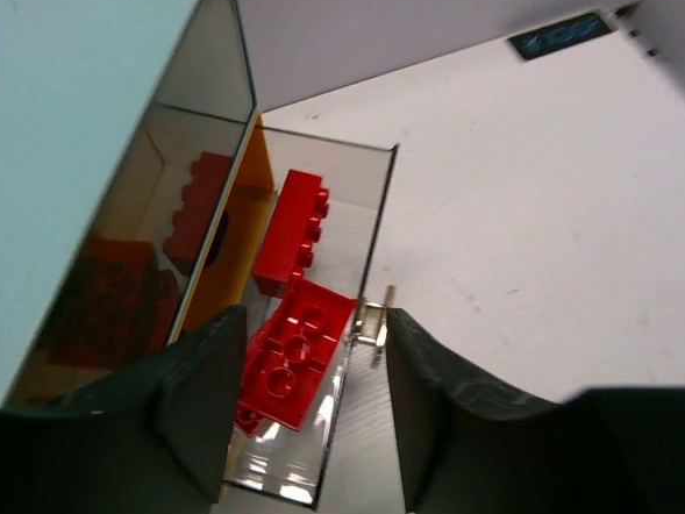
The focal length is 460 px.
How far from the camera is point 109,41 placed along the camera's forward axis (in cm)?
12.9

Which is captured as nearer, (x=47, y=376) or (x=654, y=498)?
(x=654, y=498)

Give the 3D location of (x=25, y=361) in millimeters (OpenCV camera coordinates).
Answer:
(-68, 22, 95)

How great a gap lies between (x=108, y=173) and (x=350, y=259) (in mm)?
254

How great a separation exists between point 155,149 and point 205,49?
0.137 feet

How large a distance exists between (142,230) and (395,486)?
0.244 m

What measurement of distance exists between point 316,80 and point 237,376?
0.333m

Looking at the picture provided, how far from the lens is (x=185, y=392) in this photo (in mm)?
85

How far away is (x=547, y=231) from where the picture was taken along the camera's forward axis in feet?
1.210

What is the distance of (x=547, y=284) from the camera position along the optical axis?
1.153 feet

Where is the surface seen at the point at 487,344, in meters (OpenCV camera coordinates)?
(0.105, 0.064, 0.332)

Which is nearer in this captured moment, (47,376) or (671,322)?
(47,376)

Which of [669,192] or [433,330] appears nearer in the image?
[433,330]

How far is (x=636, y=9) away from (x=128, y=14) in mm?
568

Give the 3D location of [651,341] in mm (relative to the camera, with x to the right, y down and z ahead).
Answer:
(226, 62, 335)

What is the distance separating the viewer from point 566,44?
17.65 inches

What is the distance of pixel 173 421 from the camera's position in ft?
0.260

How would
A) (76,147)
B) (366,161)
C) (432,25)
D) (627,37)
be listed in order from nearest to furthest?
(76,147)
(366,161)
(432,25)
(627,37)

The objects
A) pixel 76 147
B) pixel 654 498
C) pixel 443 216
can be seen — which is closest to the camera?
pixel 654 498

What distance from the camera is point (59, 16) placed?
13.3 centimetres

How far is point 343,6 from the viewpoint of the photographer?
1.151ft

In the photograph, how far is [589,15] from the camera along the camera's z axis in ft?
1.524

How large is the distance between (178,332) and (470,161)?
0.982ft
